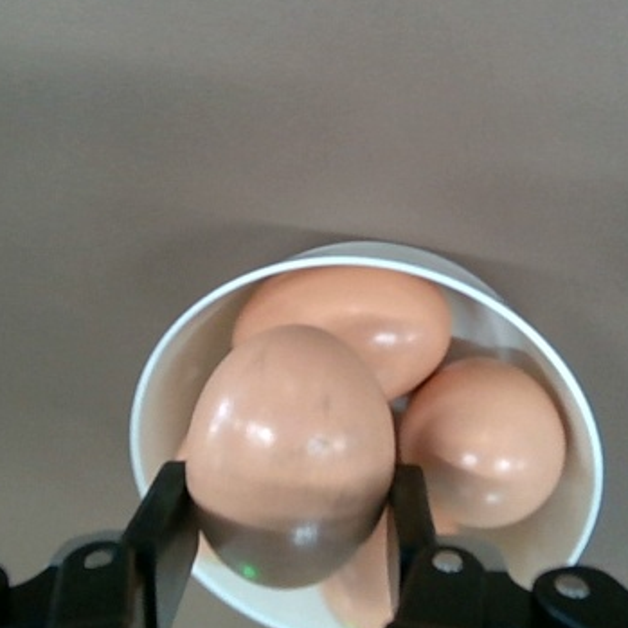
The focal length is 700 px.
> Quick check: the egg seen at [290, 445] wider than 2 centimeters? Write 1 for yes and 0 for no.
1
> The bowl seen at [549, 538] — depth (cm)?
18 centimeters.
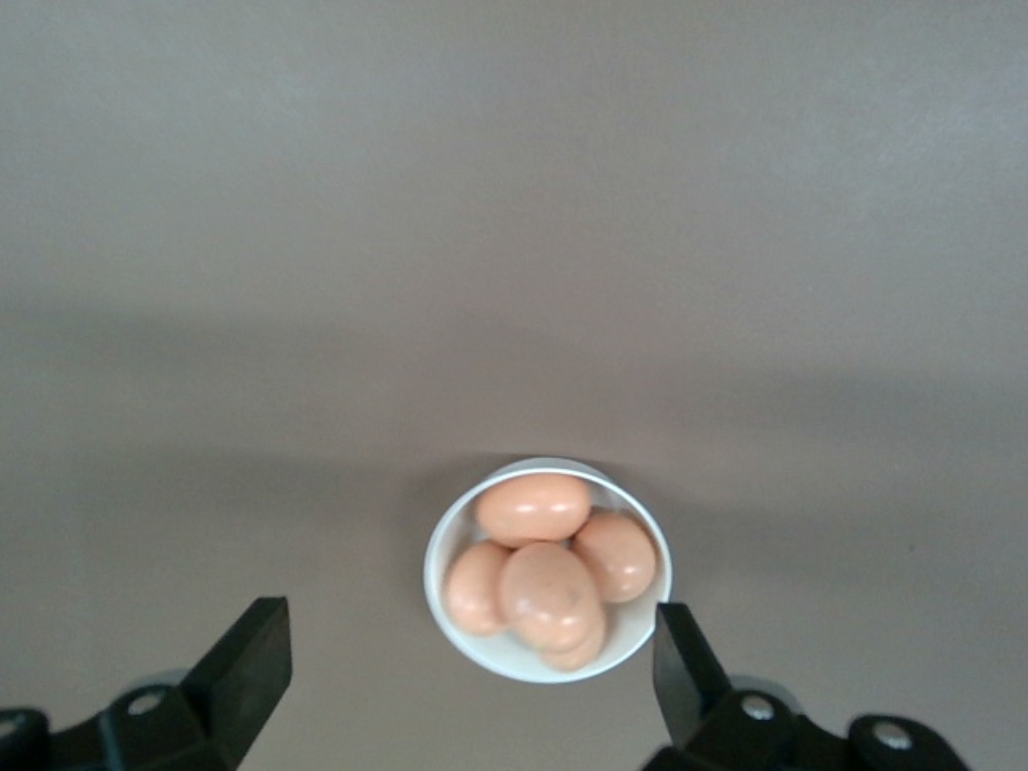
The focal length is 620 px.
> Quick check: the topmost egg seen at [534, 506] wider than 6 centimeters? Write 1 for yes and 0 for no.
0
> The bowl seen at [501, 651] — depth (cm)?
32 centimeters.
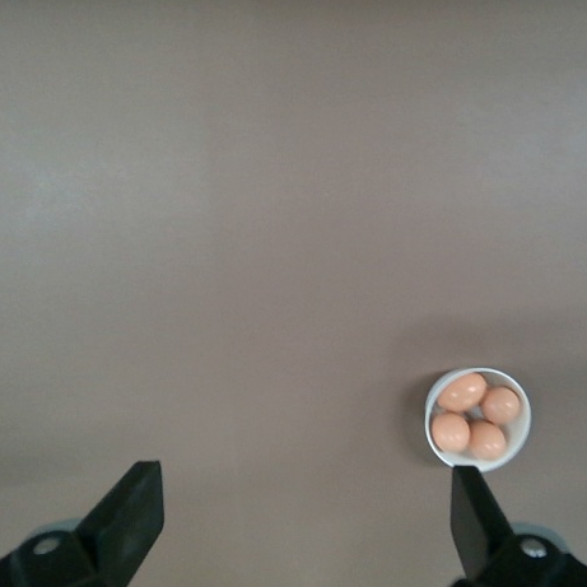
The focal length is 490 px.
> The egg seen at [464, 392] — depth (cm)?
54 centimeters.
